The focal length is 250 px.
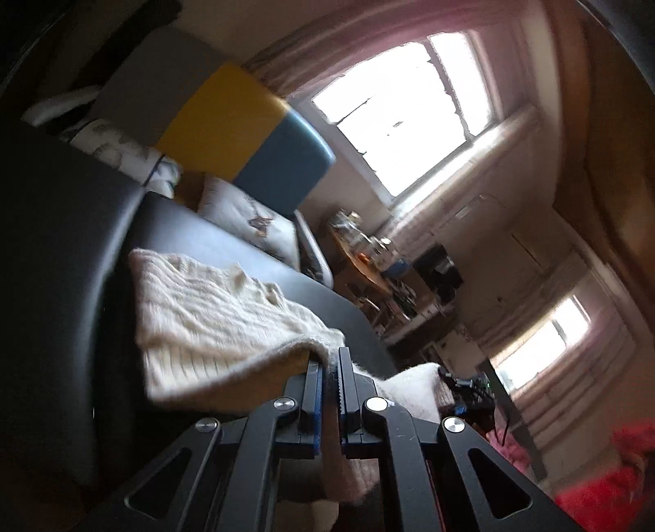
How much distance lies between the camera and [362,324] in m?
0.968

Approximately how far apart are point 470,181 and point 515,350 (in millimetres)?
2078

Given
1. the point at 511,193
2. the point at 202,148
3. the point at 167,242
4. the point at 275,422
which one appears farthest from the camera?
the point at 511,193

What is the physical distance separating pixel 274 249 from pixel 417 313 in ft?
5.577

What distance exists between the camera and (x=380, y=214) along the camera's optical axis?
1.856 m

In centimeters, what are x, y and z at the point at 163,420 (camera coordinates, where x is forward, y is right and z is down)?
(22.1, -19.3, 15.9)

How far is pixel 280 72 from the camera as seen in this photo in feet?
2.629

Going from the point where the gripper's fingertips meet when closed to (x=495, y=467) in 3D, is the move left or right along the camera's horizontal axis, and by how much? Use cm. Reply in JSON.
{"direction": "right", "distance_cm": 4.6}

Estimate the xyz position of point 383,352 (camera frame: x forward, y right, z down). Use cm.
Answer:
(93.7, 22.3, 25.7)

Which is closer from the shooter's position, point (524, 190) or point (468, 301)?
point (524, 190)

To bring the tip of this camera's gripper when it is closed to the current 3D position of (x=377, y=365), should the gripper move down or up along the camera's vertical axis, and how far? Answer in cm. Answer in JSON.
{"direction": "down", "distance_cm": 23.5}

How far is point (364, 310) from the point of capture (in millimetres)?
1657

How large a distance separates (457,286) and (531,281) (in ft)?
3.440

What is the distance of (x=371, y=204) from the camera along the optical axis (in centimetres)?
175.4

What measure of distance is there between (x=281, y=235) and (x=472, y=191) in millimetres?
1627

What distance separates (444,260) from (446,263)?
4.8cm

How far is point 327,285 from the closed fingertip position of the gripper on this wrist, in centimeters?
88.3

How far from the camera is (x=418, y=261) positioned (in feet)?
8.123

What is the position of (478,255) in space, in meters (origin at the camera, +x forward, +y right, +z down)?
(2.760, 1.940, -0.388)

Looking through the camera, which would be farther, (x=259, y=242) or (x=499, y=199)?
(x=499, y=199)

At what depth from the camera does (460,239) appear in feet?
7.796

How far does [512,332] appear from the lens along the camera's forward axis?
2.366 meters

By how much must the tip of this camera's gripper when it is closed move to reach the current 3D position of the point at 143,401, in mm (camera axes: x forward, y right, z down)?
(85, -215, 101)

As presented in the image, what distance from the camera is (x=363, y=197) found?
168.1 cm

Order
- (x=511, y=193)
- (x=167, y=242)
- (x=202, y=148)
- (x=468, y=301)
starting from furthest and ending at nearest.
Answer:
(x=468, y=301)
(x=511, y=193)
(x=202, y=148)
(x=167, y=242)

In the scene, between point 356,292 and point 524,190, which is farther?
point 524,190

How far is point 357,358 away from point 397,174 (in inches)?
58.90
